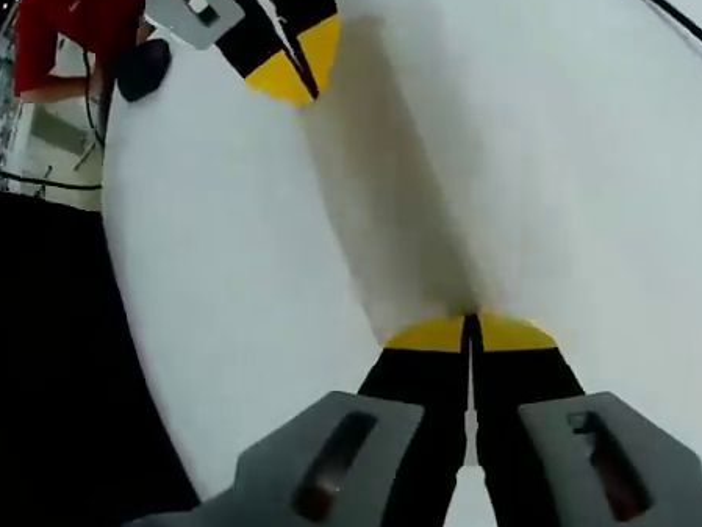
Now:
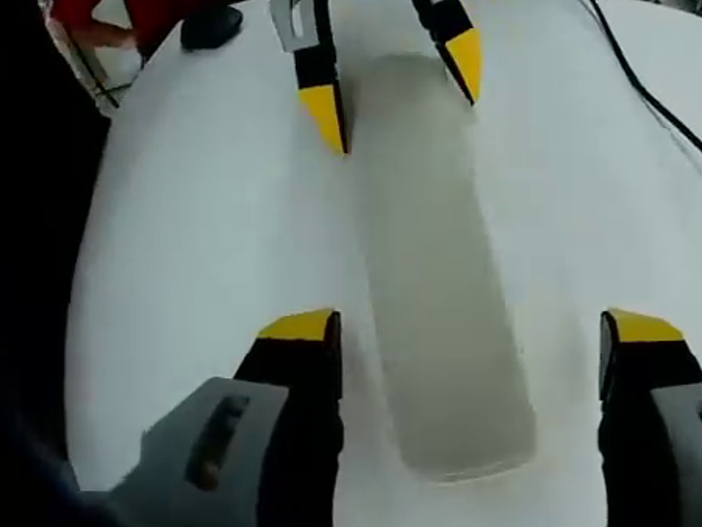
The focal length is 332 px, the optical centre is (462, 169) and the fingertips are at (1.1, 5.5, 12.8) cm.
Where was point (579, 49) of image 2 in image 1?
out of view
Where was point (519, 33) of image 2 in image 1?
out of view
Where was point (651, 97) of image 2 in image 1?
out of view
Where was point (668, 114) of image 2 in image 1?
[660, 1]
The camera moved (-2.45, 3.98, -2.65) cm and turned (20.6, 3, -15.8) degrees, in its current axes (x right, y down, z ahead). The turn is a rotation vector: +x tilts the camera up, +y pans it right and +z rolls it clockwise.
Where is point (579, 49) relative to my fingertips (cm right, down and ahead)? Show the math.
Match in image 1: out of view, so can't triangulate
Depth ≈ 29.4 cm
Right of the camera ≈ 11.4 cm
Down from the camera ≈ -11.7 cm
Offset = (right, down, depth) − fingertips = (11.4, -11.7, 29.4) − (1.1, 5.5, 12.8) = (10.3, -17.2, 16.6) cm
Is that point where the fingertips would close? no
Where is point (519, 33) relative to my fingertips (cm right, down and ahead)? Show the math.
Match in image 1: out of view, so can't triangulate
Depth ≈ 29.8 cm
Right of the camera ≈ 5.5 cm
Down from the camera ≈ -13.1 cm
Offset = (right, down, depth) − fingertips = (5.5, -13.1, 29.8) − (1.1, 5.5, 12.8) = (4.4, -18.6, 17.0) cm
Is that point where the fingertips would close? no
